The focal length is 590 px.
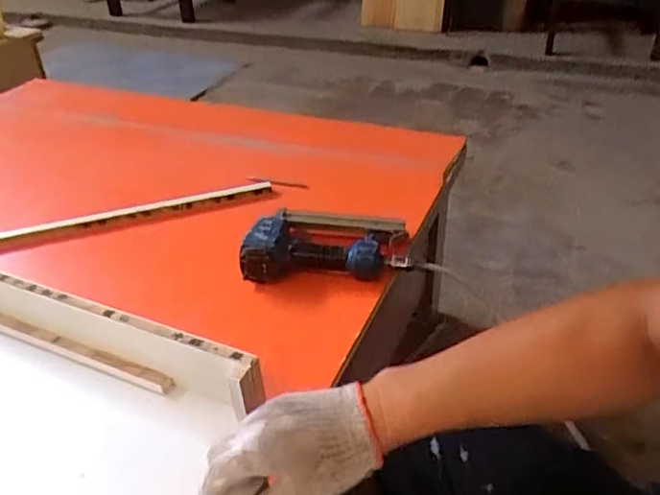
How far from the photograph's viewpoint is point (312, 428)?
1.508ft

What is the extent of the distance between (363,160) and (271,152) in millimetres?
281

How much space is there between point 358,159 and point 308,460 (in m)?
0.830

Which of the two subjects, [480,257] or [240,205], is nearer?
[240,205]

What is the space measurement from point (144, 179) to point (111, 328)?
841 mm

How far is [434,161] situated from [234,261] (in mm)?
486

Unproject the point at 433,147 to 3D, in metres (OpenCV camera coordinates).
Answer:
(0.222, -0.216, 1.272)

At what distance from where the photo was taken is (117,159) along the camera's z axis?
4.623ft

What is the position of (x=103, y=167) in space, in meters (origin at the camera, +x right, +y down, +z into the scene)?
(-0.548, -0.194, 1.427)

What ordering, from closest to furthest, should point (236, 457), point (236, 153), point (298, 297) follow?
point (236, 457), point (298, 297), point (236, 153)

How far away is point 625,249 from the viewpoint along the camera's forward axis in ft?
5.907

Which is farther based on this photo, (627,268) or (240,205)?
(627,268)

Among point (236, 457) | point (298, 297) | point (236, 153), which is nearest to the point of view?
point (236, 457)

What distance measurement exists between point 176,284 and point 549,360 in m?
0.787

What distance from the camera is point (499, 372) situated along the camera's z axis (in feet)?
1.549

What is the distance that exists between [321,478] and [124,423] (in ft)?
1.058

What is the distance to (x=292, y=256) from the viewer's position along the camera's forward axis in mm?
868

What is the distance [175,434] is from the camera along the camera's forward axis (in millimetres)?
674

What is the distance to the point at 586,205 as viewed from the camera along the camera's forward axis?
6.121 ft

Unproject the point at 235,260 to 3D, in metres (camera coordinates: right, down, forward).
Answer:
(-0.180, 0.025, 1.127)

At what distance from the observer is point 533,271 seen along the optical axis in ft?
5.612

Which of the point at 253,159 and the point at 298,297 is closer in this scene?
the point at 298,297

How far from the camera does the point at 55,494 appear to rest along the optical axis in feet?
2.200
